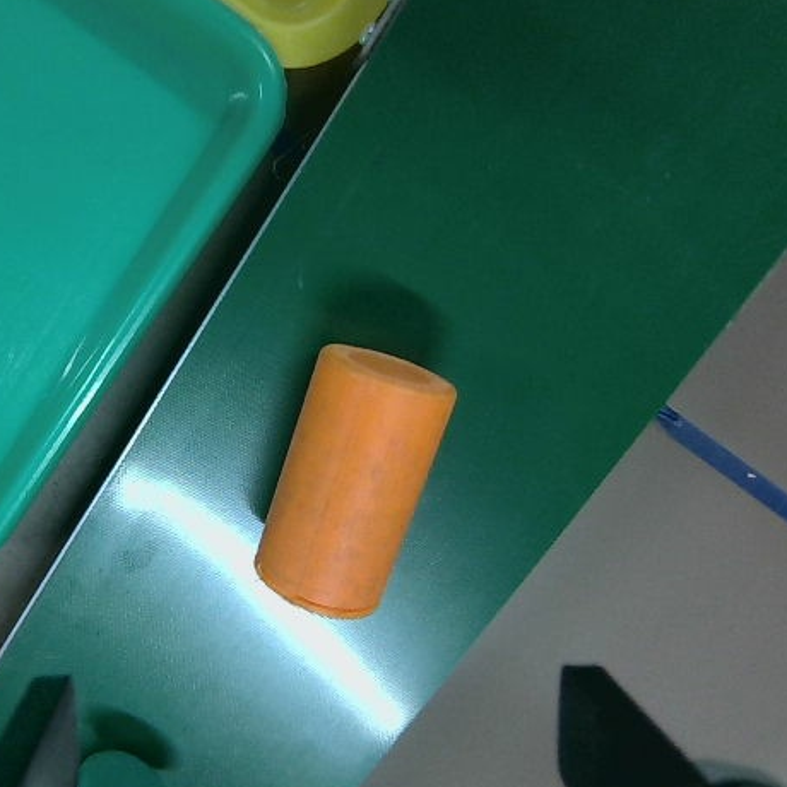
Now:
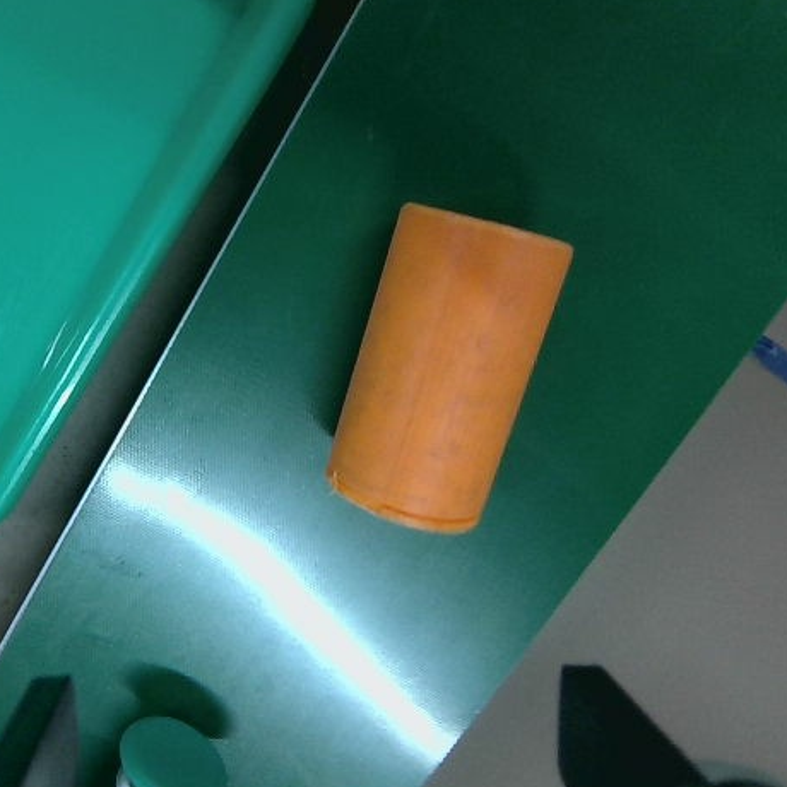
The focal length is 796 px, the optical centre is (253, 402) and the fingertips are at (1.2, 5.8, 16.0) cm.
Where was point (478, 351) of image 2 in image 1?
[372, 479]
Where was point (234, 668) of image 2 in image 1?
[180, 710]
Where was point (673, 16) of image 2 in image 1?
[556, 194]
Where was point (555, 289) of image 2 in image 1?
[439, 429]
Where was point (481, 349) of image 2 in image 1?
[375, 478]
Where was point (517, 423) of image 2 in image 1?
[408, 533]
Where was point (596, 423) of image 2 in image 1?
[488, 519]
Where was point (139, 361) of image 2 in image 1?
[122, 417]
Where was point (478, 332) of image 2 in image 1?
[372, 464]
